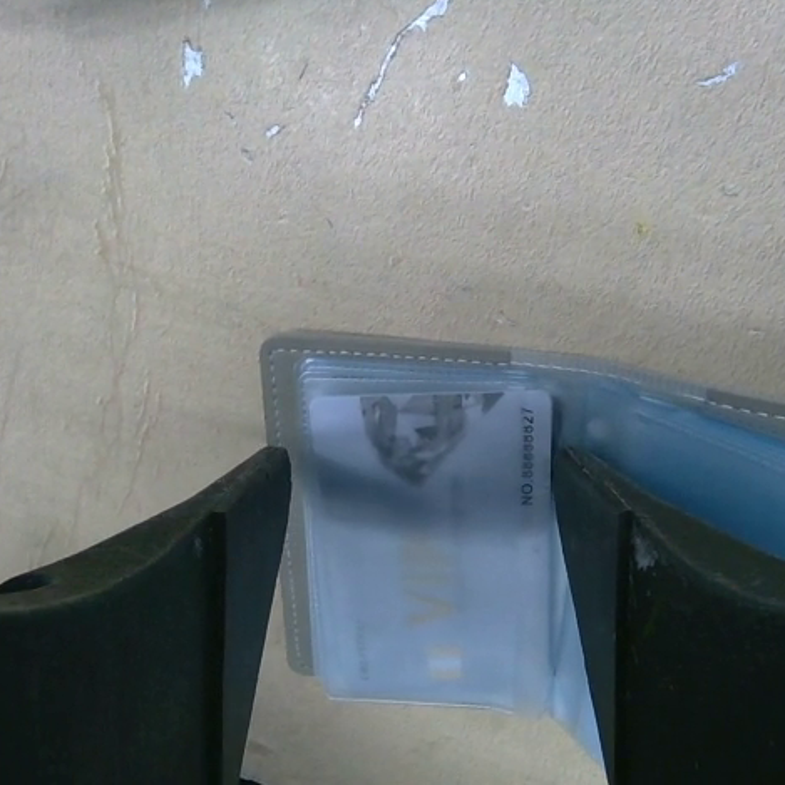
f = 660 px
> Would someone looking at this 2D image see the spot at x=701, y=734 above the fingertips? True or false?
false
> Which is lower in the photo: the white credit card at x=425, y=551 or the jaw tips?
the white credit card at x=425, y=551
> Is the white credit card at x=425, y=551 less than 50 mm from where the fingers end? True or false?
true
